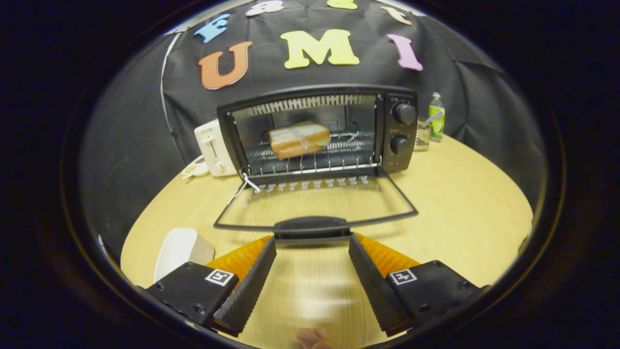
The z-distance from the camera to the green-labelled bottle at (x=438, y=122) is 37.3 cm.
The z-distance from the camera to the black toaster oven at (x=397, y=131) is 22.8 cm.
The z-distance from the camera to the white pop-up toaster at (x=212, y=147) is 31.0 cm.
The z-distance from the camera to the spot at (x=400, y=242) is 17.3 cm.
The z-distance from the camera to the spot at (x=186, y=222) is 23.3 cm.
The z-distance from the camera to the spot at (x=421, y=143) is 37.8 cm.
